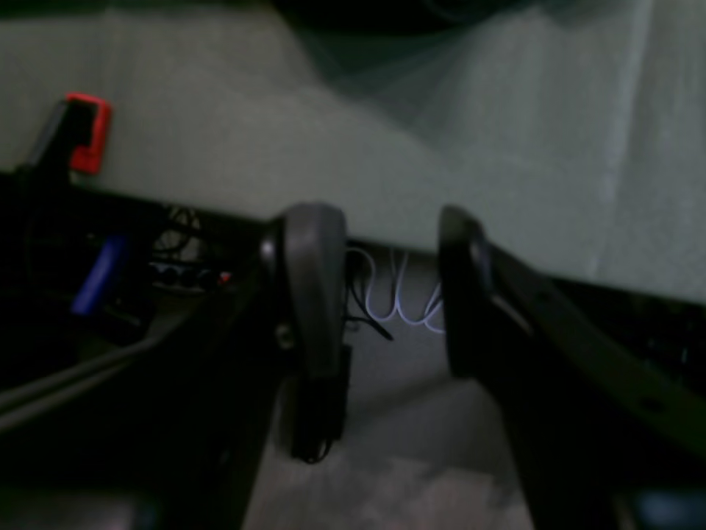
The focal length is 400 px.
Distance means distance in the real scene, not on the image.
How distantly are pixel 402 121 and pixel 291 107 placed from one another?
51 millimetres

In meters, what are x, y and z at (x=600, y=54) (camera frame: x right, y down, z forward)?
(0.114, -0.096, 0.175)

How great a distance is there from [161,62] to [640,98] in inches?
8.71

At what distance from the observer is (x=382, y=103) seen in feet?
0.605

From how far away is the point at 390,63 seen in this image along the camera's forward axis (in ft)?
0.602

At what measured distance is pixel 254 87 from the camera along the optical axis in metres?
0.190

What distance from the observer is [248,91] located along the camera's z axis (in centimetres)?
19.0

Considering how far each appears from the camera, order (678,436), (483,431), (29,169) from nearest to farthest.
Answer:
(678,436) → (29,169) → (483,431)

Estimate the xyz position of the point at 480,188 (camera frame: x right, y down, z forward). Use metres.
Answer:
(0.059, -0.035, 0.182)

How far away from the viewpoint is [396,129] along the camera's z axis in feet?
0.605

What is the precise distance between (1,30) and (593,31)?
0.899 ft

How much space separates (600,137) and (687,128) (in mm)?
41

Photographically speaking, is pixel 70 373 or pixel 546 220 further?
pixel 70 373

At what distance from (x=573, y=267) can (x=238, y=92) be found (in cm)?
17.4

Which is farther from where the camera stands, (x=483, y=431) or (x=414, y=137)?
(x=483, y=431)

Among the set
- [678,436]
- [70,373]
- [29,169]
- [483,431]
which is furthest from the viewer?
[483,431]

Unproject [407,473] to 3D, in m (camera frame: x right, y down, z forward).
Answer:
(0.133, 0.505, 0.965)

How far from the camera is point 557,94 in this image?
17.7 cm

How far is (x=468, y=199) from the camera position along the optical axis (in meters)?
0.182

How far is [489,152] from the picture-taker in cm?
18.1

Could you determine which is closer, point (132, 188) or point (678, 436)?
point (678, 436)

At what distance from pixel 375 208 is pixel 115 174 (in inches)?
4.81

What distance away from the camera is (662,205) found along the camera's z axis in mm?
175
